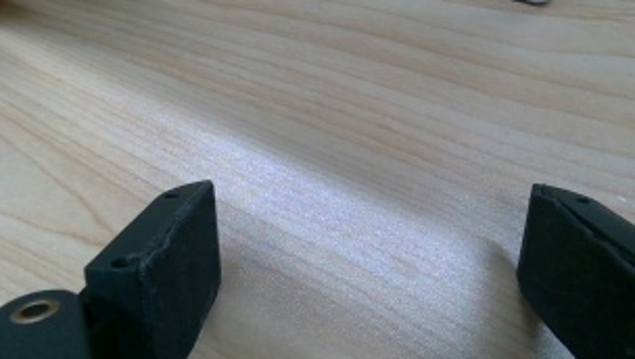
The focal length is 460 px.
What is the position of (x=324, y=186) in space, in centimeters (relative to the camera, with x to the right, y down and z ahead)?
(0.2, 0.2, 11.6)

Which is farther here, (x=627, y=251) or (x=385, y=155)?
(x=385, y=155)

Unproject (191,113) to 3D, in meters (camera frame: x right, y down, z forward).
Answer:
(-0.035, -0.018, 0.129)

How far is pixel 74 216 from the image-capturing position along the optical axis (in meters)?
0.11

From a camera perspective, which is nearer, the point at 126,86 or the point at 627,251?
the point at 627,251

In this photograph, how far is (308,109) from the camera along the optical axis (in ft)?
0.42

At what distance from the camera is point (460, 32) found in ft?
0.47

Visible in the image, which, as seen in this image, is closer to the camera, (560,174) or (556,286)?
(556,286)

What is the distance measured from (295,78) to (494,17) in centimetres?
6.8

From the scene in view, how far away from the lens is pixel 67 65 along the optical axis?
0.14 meters

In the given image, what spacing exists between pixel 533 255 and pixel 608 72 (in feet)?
0.27

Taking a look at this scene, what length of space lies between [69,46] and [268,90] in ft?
0.21

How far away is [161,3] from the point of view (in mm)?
152

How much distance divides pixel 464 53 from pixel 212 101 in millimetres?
77

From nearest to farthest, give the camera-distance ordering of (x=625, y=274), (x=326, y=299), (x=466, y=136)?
(x=625, y=274) → (x=326, y=299) → (x=466, y=136)

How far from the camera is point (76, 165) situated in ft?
0.40

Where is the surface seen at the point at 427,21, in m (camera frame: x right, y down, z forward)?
(0.035, -0.050, 0.145)

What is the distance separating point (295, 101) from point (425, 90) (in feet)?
0.12

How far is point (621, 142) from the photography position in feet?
0.40

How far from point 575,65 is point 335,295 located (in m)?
0.10

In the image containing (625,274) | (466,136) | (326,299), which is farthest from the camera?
(466,136)

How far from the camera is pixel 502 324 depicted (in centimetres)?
9.7

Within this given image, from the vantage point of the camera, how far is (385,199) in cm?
11.4
